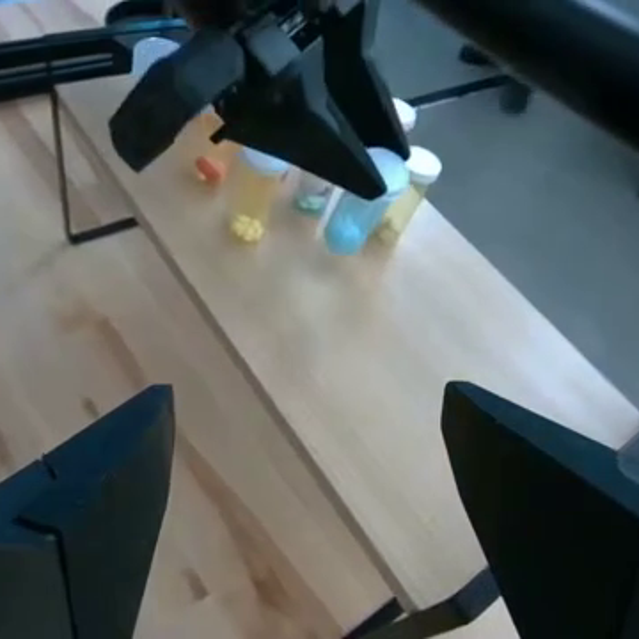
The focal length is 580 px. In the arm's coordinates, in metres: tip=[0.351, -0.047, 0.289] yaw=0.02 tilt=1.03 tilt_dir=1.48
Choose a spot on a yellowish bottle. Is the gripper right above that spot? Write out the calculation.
Yellowish bottle: pixel (265, 180)
Going straight down, the gripper lands: below the picture
Offset right in the picture ≈ 0.006 m
Offset up in the picture ≈ 0.202 m
Picture right, in the arm's axes = (cos(yaw), sin(yaw)) = (cos(0.02), sin(0.02)) = (1.000, 0.020)
Picture up, in the arm's axes = (-sin(yaw), cos(yaw)) = (-0.020, 1.000)
Move = offset right × picture right + offset up × picture up = 0.006 × (1.000, 0.020) + 0.202 × (-0.020, 1.000) = (0.002, 0.202) m
Goal = tip + move = (0.351, -0.047) + (0.002, 0.202) = (0.353, 0.155) m
Length of the move = √(0.002² + 0.202²) = 0.202 m
Lined up (within 0.02 m)? 0.202 ≥ 0.02, so no
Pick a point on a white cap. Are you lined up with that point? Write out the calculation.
White cap: pixel (423, 162)
Going straight down, the gripper lands: below the picture
Offset right in the picture ≈ 0.098 m
Offset up in the picture ≈ 0.224 m
Picture right, in the arm's axes = (cos(yaw), sin(yaw)) = (cos(0.02), sin(0.02)) = (1.000, 0.020)
Picture up, in the arm's axes = (-sin(yaw), cos(yaw)) = (-0.020, 1.000)
Move = offset right × picture right + offset up × picture up = 0.098 × (1.000, 0.020) + 0.224 × (-0.020, 1.000) = (0.094, 0.226) m
Goal = tip + move = (0.351, -0.047) + (0.094, 0.226) = (0.445, 0.179) m
Length of the move = √(0.094² + 0.226²) = 0.245 m
Lined up (within 0.02 m)? 0.245 ≥ 0.02, so no
